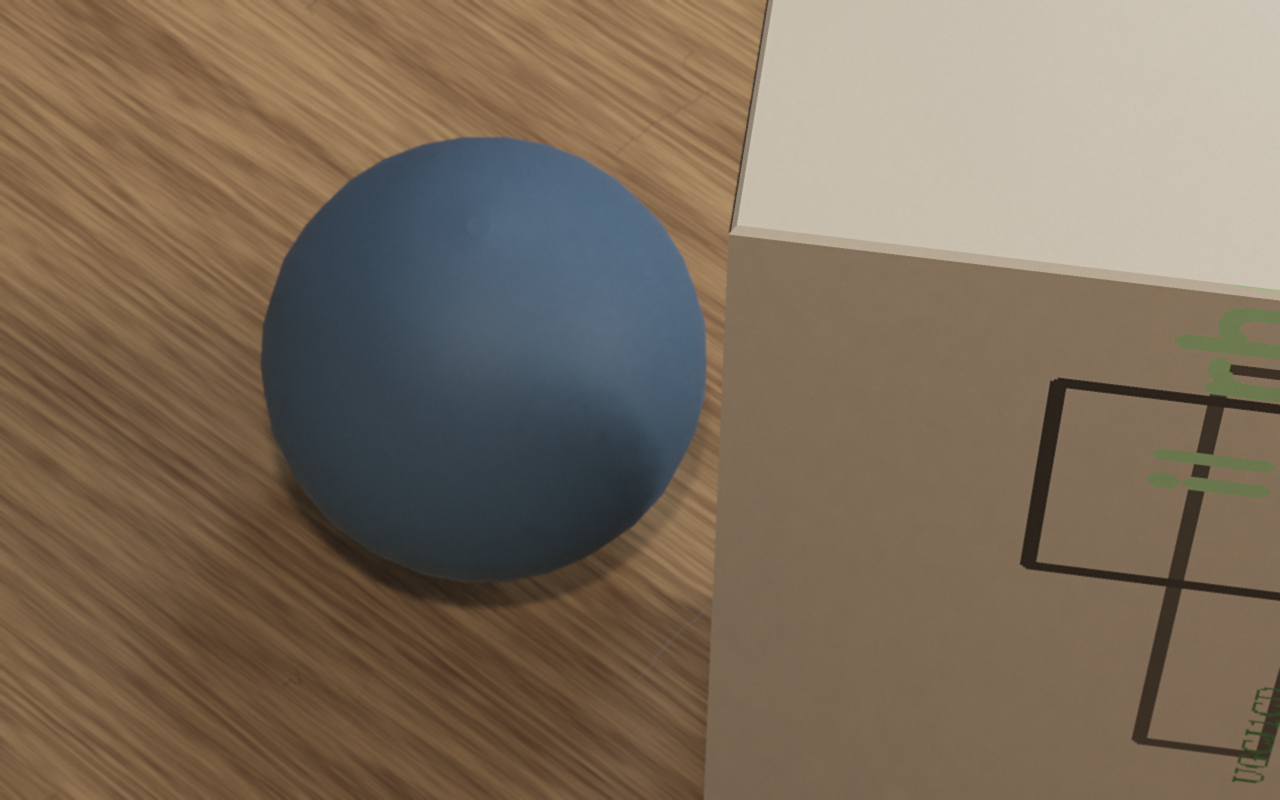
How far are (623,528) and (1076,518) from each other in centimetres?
12.8

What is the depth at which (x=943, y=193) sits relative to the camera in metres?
0.432

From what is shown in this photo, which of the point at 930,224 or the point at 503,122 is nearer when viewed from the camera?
the point at 930,224

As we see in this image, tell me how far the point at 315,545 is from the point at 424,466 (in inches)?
2.15

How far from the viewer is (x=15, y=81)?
65.9 cm

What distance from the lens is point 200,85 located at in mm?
659

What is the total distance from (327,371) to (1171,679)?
0.449 feet

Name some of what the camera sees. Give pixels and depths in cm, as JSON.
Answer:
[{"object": "ball", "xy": [484, 359], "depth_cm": 55.4}]

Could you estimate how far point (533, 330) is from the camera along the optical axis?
555 millimetres

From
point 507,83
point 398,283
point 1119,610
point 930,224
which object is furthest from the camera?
point 507,83

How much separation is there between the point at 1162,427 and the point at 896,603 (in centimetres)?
5.3

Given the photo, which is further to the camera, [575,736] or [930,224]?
[575,736]

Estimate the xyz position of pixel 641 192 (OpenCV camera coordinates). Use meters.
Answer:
(0.000, -0.034, 0.647)

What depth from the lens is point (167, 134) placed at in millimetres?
653

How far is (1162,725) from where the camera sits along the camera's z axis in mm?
503

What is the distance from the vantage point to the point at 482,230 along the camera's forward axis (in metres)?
0.559

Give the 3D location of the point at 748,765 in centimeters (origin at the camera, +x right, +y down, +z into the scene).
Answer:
(1.5, 4.9, 52.7)

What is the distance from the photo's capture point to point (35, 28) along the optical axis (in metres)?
0.666
